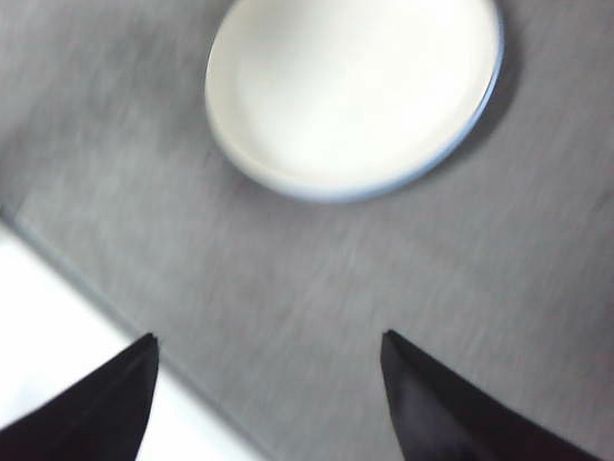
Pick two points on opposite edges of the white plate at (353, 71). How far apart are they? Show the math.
Real size ≈ 20.8 cm
Opposite edges: (207, 82), (494, 82)
Apparent size = 494 − 207 = 287 px
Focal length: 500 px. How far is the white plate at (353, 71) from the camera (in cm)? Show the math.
Depth = focal length × real size ÷ apparent size = 500 × 20.8 ÷ 287 = 36.2 cm
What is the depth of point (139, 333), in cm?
39.5
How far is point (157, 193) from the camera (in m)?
0.42
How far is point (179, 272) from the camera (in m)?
0.40
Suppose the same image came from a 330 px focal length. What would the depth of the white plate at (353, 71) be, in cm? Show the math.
Depth = focal length × real size ÷ apparent size = 330 × 20.8 ÷ 287 = 23.9 cm
